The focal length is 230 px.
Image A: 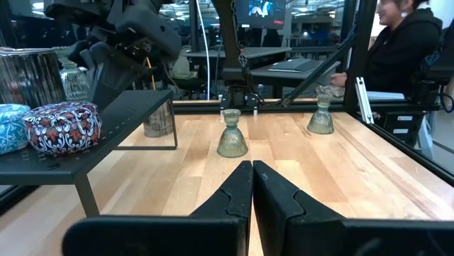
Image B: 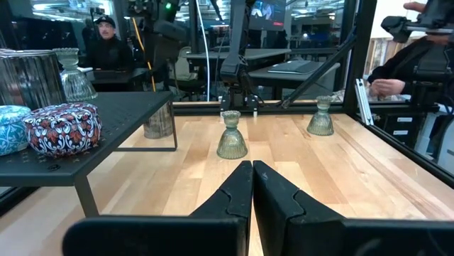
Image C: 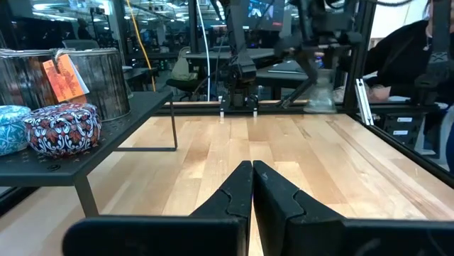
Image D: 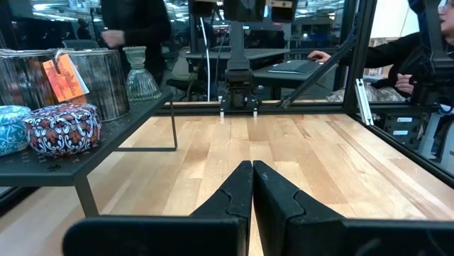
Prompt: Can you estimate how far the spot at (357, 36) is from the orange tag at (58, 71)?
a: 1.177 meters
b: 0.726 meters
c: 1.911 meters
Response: b

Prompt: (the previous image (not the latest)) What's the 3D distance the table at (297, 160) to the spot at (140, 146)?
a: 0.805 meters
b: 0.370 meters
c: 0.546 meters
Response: b

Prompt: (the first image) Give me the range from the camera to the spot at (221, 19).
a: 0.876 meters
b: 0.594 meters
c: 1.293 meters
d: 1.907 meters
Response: b

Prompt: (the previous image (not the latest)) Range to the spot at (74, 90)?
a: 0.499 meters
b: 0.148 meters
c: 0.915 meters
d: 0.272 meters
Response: d

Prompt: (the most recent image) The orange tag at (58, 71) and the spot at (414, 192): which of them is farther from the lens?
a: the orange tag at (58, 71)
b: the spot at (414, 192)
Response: b

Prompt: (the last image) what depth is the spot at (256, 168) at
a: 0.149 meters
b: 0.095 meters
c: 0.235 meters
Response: b

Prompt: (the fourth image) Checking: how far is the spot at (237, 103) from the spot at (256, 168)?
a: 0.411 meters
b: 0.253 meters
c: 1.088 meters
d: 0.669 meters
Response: d

